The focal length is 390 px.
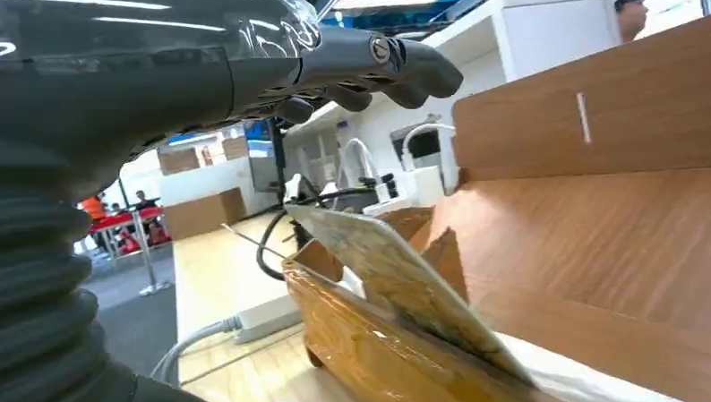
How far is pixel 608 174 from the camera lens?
183mm

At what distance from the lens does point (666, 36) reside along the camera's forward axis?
0.148 meters

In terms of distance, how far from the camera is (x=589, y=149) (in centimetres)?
18.3

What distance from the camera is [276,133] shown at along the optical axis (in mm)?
1137

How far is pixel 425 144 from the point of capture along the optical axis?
0.694 meters

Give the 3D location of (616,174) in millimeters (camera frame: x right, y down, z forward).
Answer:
(125, -13, 182)

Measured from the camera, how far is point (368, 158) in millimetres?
1073

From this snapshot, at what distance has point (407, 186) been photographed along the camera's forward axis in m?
0.357

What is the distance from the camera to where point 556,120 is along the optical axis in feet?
0.633

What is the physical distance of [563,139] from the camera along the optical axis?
19.3 centimetres
